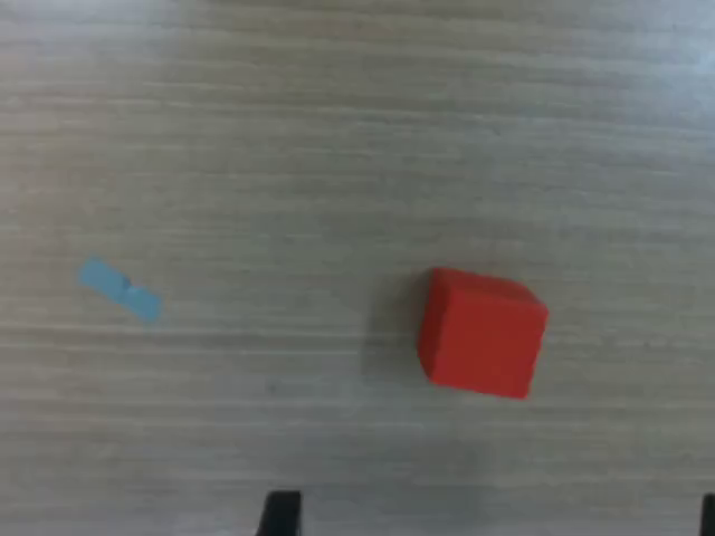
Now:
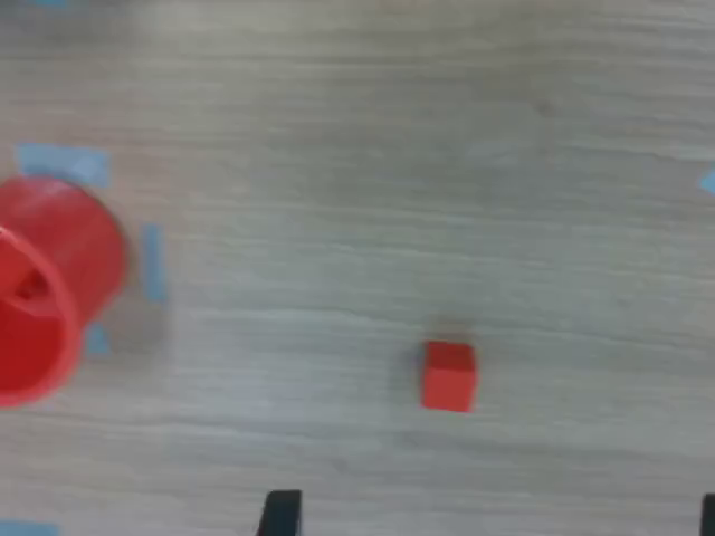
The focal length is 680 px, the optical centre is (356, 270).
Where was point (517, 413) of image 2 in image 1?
out of view
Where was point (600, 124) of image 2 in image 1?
out of view
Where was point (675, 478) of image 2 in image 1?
out of view
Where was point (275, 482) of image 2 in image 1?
out of view
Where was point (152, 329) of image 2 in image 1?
out of view
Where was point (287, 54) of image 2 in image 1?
out of view
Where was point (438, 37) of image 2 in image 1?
out of view
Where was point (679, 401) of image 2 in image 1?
out of view
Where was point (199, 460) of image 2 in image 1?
out of view
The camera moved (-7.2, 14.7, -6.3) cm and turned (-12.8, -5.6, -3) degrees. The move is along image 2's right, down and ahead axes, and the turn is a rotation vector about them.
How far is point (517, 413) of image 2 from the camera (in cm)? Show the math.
Match in image 1: out of view, so can't triangulate
Depth ≈ 37.8 cm
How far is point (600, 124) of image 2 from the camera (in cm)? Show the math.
Match in image 1: out of view, so can't triangulate
Depth ≈ 30.7 cm
